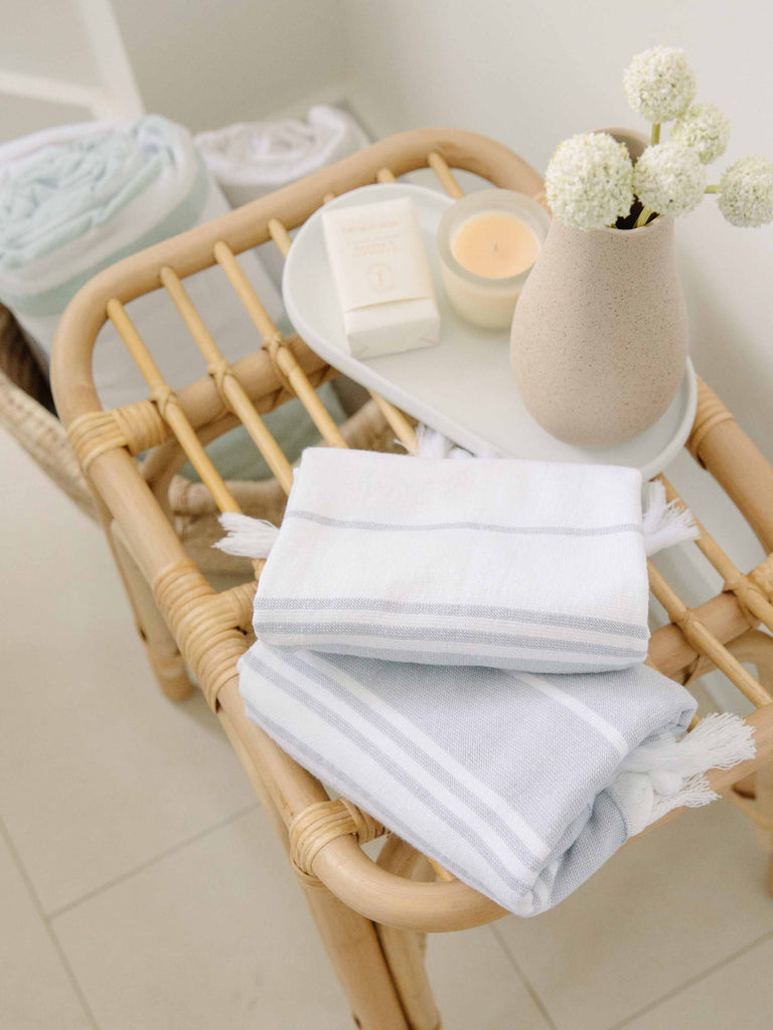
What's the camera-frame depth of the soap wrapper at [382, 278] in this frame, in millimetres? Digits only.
889

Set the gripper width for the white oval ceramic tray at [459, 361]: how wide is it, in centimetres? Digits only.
13

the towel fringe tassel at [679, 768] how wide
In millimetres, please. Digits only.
41

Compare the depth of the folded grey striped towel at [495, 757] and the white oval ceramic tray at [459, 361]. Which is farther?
white oval ceramic tray

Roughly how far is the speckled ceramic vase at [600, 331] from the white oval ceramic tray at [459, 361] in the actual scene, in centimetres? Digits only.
14

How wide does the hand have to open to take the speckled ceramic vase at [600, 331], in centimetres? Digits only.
9

